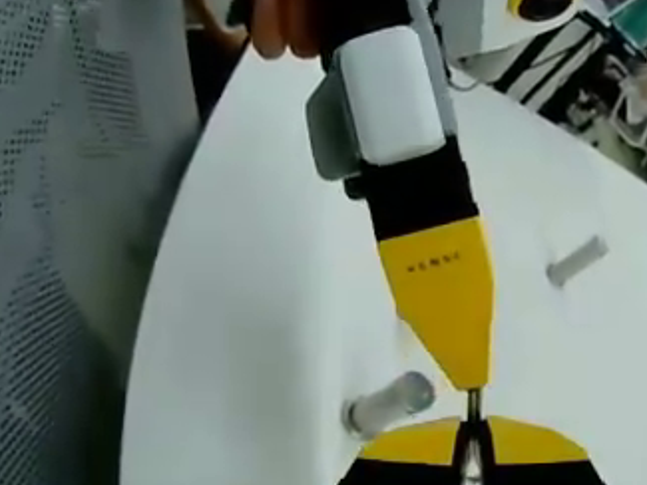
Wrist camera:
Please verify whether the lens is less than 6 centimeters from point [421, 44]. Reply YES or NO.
NO.
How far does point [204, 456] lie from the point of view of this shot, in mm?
Roughly 189 millimeters.
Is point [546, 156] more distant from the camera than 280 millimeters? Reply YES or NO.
YES.
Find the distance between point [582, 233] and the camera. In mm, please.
Roughly 434 millimeters.
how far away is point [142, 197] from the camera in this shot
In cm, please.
Roughly 25 centimeters.
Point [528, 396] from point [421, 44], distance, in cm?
Roughly 28 centimeters.
